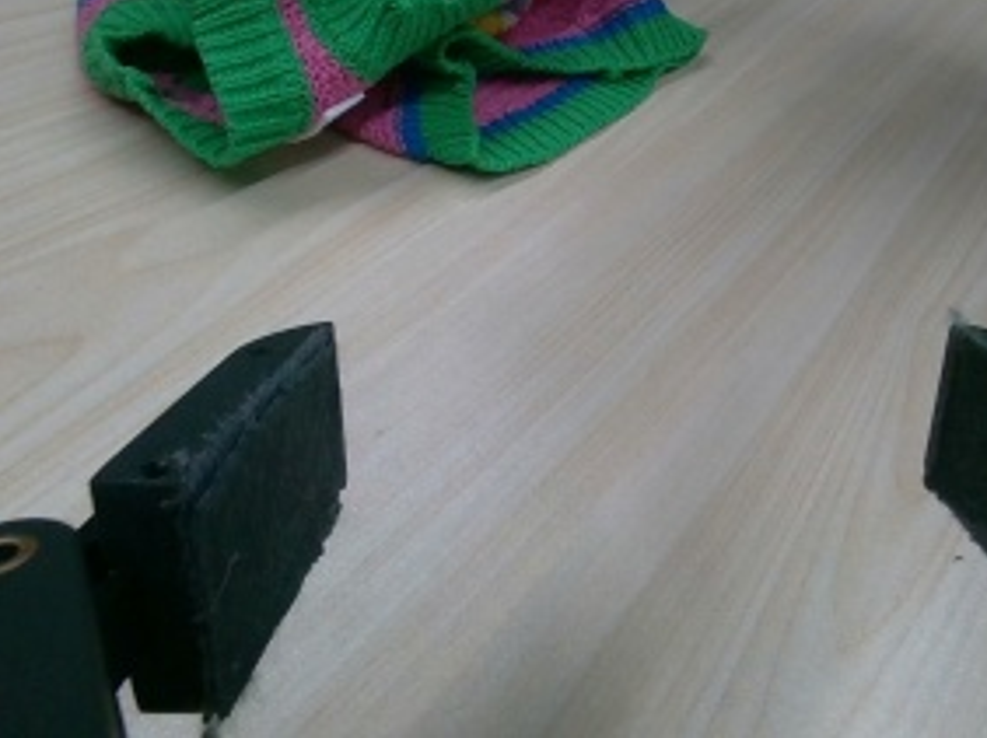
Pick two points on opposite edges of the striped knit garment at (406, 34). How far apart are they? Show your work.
Real span ~ 20.6 cm
Endpoints: (78, 34), (701, 34)
Span in pixels = 701 - 78 = 623 px
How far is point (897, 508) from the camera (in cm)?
17.4
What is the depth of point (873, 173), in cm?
26.5
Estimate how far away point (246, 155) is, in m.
0.198
